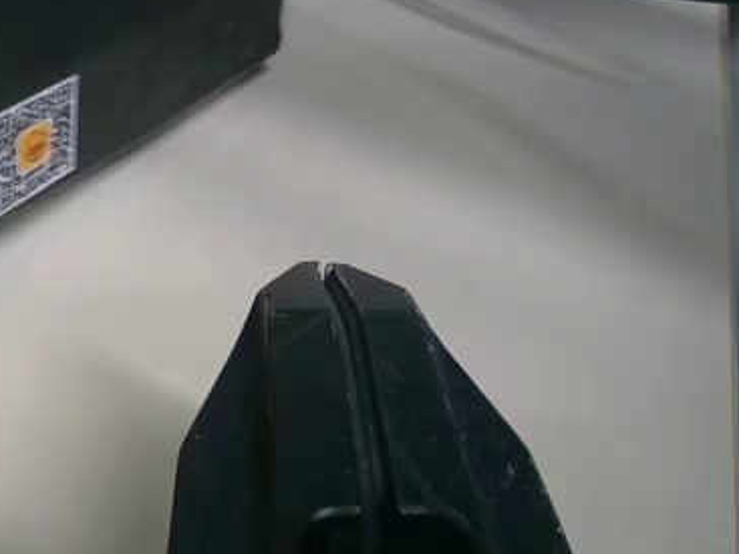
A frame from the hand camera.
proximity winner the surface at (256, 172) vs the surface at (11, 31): The surface at (11, 31)
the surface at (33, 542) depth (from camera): 12 cm
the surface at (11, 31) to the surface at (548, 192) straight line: 14 cm
